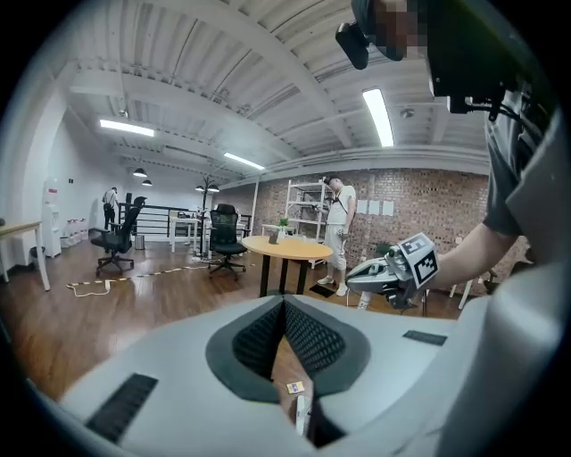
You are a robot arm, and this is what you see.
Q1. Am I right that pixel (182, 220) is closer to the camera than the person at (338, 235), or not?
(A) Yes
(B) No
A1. B

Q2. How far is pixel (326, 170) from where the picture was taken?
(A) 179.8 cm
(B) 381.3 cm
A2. B

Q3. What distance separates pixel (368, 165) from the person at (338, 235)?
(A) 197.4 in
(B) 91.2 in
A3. B

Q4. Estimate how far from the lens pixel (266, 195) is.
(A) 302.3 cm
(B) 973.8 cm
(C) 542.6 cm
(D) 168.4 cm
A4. C

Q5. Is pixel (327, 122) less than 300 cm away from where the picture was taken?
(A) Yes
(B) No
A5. A

